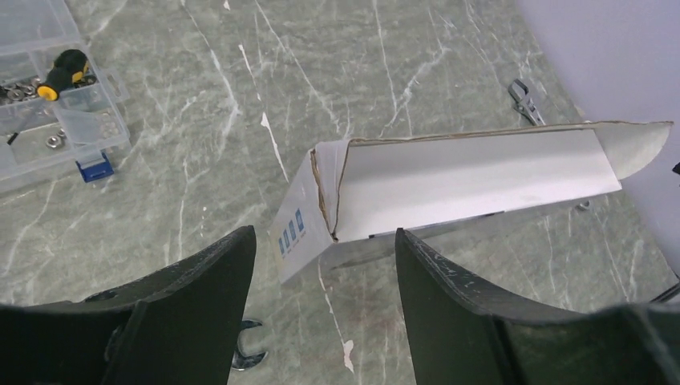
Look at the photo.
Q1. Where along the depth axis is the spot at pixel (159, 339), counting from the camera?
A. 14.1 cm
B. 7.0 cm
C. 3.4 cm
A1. B.

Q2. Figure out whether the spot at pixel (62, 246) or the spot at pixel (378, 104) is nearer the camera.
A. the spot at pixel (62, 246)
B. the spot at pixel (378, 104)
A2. A.

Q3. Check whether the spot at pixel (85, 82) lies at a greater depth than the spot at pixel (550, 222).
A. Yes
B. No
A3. B.

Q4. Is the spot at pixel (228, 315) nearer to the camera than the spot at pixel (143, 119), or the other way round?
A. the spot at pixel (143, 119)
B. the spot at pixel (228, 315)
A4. B.

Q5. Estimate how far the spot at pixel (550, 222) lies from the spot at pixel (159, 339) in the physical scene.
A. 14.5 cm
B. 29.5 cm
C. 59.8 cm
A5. C.

